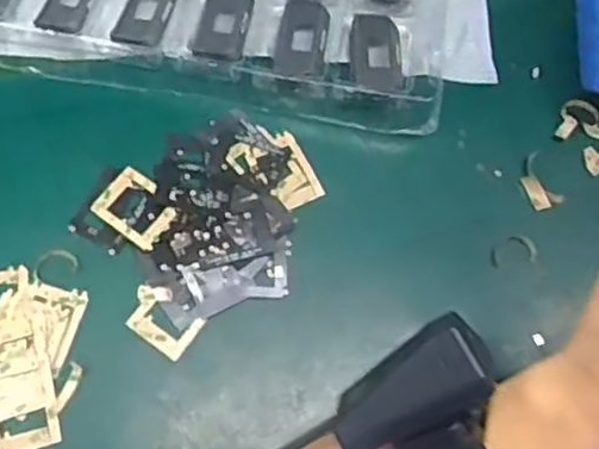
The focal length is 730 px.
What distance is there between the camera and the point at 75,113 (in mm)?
515

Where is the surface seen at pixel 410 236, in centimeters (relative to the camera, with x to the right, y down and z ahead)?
(7.6, 0.7, 51.7)

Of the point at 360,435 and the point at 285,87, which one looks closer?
the point at 360,435

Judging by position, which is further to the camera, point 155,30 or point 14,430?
point 155,30

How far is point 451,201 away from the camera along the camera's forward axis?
525mm

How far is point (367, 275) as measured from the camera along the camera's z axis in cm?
50.2

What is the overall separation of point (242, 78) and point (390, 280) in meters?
0.181

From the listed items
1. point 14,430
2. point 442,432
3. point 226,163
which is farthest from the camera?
point 226,163

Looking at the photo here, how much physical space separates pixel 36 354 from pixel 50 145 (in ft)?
0.468

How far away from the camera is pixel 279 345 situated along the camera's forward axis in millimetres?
476

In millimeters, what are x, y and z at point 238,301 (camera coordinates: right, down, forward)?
(-40, 49, 482)

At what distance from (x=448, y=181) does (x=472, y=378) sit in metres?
0.249

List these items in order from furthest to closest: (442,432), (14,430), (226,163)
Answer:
(226,163) → (14,430) → (442,432)

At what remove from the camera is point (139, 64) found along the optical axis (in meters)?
0.533

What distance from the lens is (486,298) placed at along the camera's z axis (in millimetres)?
504

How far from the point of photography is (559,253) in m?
0.512

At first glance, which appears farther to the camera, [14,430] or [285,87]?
[285,87]

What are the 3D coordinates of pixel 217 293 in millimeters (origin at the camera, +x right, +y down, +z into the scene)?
(-53, 44, 480)

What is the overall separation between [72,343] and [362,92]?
0.254 meters

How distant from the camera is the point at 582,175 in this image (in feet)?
1.780

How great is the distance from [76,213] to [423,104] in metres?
0.253

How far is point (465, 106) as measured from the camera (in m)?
0.548

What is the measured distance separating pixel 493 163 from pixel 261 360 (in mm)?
218
